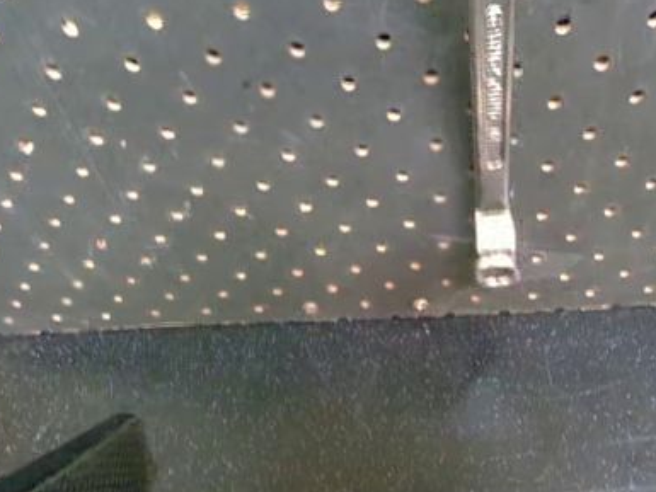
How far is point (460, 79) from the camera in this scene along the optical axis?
16.8cm

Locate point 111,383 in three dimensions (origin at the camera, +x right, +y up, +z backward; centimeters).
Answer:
(-10.5, -6.8, -28.7)

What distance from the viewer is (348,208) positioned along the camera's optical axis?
218 millimetres

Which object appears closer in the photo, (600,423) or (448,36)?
(448,36)

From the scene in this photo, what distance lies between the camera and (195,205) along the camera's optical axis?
226 millimetres

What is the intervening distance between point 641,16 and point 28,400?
12.24 inches

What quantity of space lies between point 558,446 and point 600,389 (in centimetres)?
3.3

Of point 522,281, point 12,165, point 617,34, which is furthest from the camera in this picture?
point 522,281

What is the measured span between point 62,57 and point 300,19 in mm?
77

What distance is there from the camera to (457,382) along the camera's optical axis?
24.6 centimetres

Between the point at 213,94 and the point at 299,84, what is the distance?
29 millimetres

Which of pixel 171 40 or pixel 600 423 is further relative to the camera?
pixel 600 423

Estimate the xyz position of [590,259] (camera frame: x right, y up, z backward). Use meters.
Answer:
(0.113, -0.006, -0.225)

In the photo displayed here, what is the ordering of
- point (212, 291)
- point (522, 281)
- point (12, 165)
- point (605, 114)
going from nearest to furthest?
point (605, 114)
point (12, 165)
point (522, 281)
point (212, 291)

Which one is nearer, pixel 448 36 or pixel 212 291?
pixel 448 36

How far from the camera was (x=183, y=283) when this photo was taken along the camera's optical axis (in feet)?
0.876

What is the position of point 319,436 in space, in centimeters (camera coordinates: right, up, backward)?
(-0.3, -8.5, -24.8)

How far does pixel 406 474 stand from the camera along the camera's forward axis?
23.1cm

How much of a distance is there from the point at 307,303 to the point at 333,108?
115mm

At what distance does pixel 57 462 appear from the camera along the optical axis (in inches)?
3.34

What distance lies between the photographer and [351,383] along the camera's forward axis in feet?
0.846

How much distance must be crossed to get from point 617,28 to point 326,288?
0.530 feet

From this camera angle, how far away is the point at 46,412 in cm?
28.6
